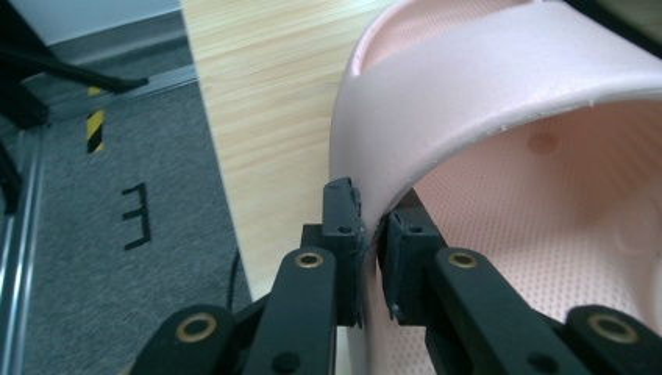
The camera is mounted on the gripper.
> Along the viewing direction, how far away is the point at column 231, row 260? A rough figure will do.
Maybe 912 millimetres.
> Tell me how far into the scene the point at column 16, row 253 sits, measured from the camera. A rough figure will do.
Estimated at 985 millimetres.
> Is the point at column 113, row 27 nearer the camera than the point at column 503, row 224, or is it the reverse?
The point at column 503, row 224 is closest.
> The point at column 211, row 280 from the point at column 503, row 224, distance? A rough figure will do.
848 millimetres or so.
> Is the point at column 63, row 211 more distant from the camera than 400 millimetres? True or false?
True
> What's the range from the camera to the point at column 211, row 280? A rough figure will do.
Looks like 886 millimetres.
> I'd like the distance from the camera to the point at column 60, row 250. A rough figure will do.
The camera is 979 millimetres from the point at column 60, row 250.
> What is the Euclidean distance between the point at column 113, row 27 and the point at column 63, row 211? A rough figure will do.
Around 927 millimetres, point to point.
